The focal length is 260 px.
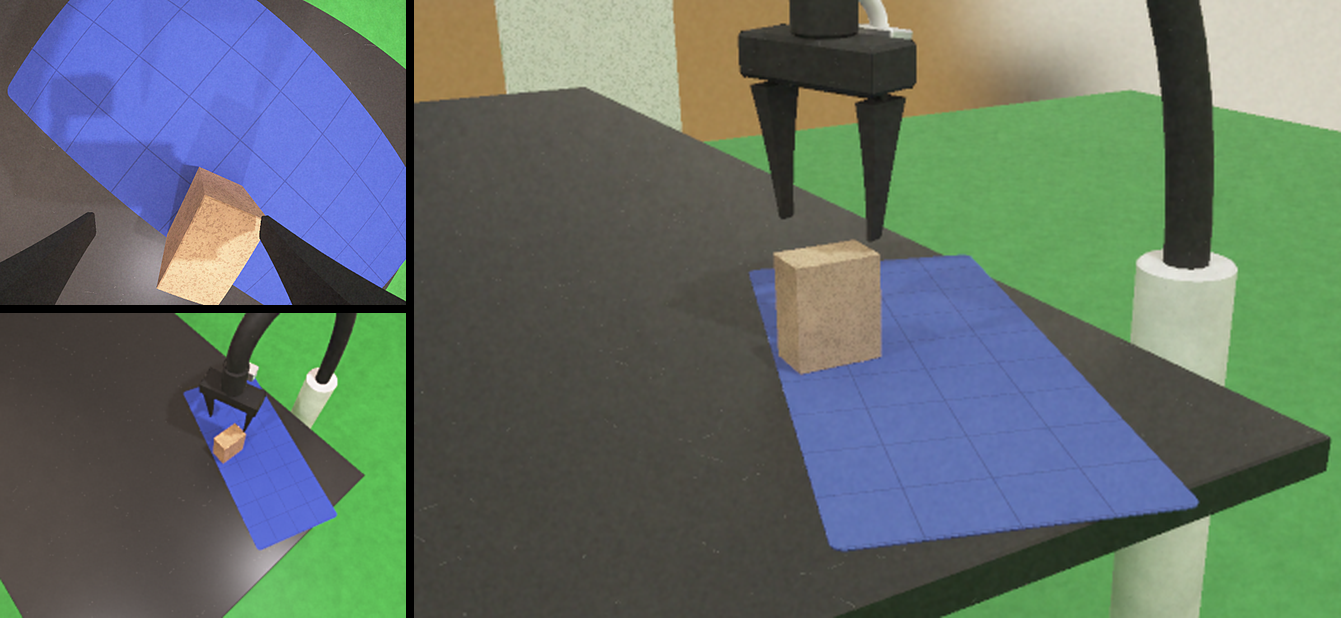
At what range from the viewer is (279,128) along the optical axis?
0.728 feet

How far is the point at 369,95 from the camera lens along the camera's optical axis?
22.4 centimetres

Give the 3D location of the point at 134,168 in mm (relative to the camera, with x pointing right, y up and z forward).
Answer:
(-60, -14, 219)

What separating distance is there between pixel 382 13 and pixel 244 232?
1.499 meters

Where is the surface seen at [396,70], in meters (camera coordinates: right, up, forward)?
(0.218, 0.090, 0.222)

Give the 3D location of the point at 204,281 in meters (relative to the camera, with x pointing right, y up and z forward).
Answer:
(0.002, -0.079, 0.144)

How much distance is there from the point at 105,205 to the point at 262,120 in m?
0.162

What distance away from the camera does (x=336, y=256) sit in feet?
0.797

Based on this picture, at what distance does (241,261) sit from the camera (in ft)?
0.472

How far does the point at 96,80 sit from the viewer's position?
0.208 meters

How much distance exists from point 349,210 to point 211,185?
166 millimetres

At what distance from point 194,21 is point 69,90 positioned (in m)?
0.128

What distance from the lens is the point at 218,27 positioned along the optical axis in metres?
0.208

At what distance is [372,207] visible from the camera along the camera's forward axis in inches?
9.38

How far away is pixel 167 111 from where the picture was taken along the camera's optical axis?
0.215 meters

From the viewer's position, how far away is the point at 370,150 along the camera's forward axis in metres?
0.230

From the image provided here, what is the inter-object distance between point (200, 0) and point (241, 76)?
0.260 feet
